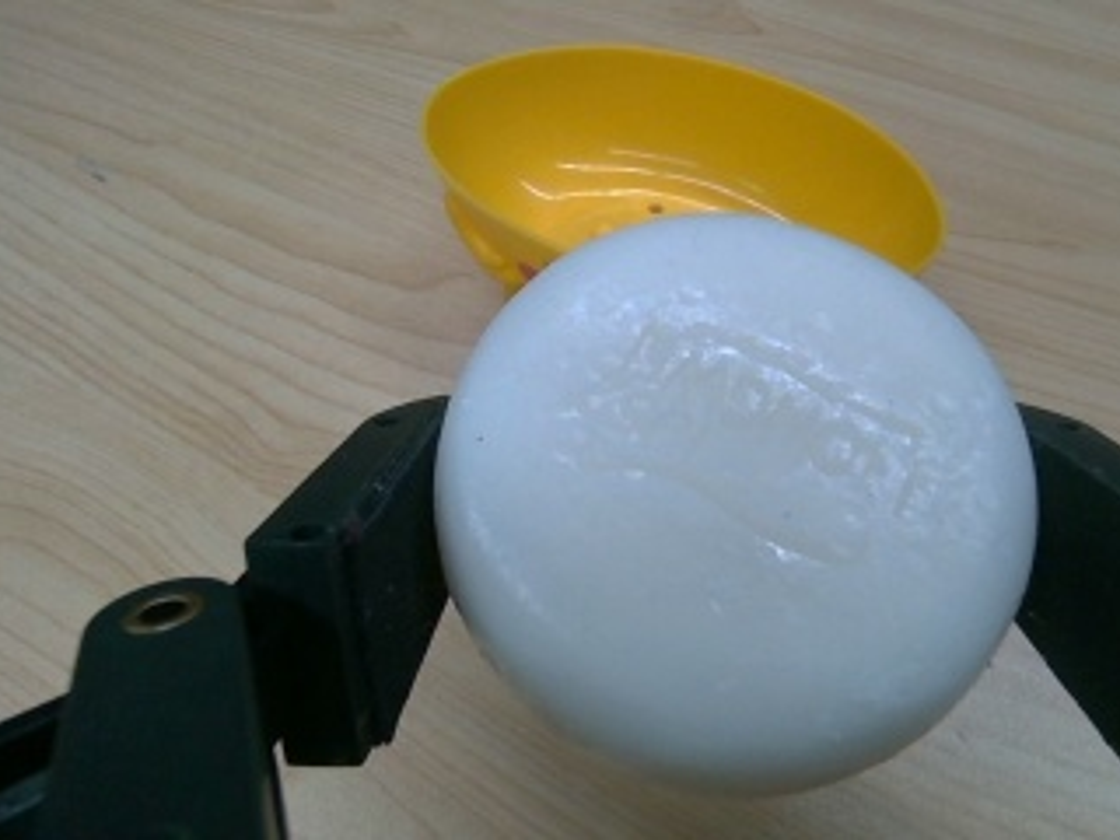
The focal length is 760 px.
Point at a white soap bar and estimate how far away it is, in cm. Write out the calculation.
Location: (740, 481)
Opposite edges: (466, 369), (999, 636)
Apparent size = sqrt((999 - 466)^2 + (636 - 369)^2) = 596 px
Real size: about 6.1 cm
Distance = focal length * real size / apparent size = 760 * 6.1 / 596 = 7.8 cm
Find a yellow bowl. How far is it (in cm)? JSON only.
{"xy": [589, 138], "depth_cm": 21.2}
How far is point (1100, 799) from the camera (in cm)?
15.5
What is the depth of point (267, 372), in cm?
21.3
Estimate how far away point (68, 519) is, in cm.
19.0
